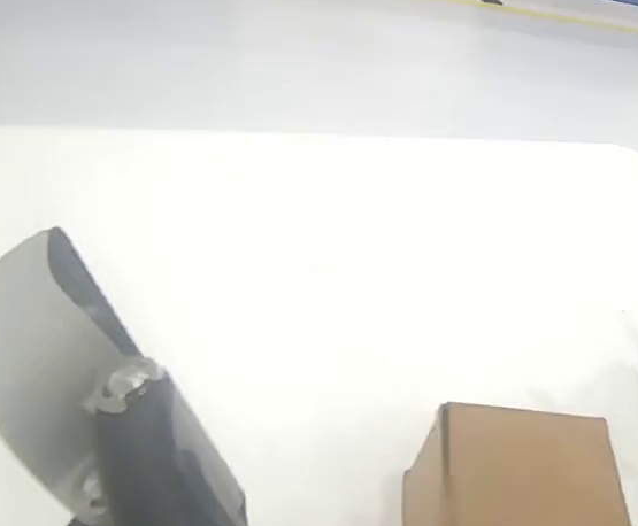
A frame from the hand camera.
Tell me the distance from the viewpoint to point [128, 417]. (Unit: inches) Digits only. 3.4
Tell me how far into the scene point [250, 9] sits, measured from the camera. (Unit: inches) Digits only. 92.0
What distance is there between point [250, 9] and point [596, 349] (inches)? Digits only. 90.5
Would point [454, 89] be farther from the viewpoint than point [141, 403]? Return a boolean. True
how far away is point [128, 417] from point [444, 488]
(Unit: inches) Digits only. 6.7
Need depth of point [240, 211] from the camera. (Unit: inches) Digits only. 17.6
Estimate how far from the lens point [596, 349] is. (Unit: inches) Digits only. 15.3
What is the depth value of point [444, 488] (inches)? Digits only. 8.7
